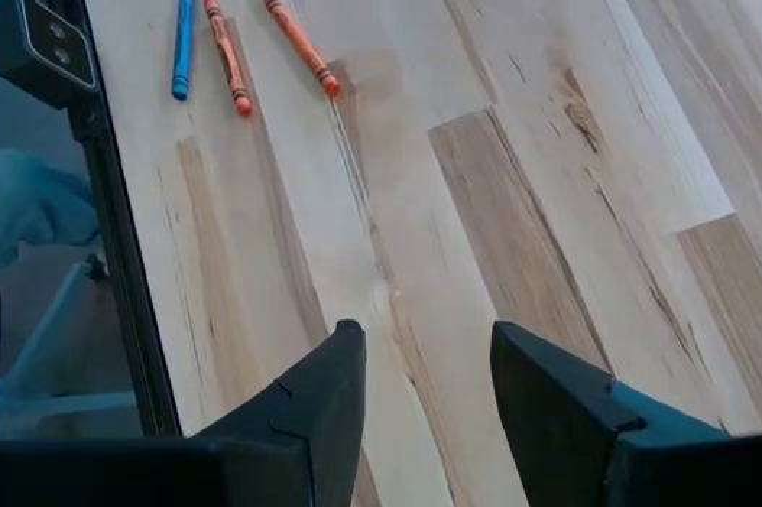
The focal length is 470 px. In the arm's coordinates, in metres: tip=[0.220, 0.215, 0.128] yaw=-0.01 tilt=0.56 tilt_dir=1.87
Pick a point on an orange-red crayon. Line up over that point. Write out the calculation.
Orange-red crayon: at (289, 28)
Going straight down, the gripper lands at: (460, 341)
Error right in the image ~ -0.099 m
Error up in the image ~ 0.187 m
Image right, in the arm's axes = (cos(yaw), sin(yaw)) = (cos(-0.01), sin(-0.01)) = (1.000, -0.010)
Image up, in the arm's axes = (-sin(yaw), cos(yaw)) = (0.010, 1.000)
Move = error right * image right + error up * image up = -0.099 * (1.000, -0.010) + 0.187 * (0.010, 1.000) = (-0.097, 0.188) m
Goal = tip + move = (0.220, 0.215) + (-0.097, 0.188) = (0.123, 0.403) m
Length of the move = sqrt((-0.097)**2 + 0.188**2) = 0.212 m
Lined up before the move (within 0.02 m)? 0.212 >= 0.02, so no
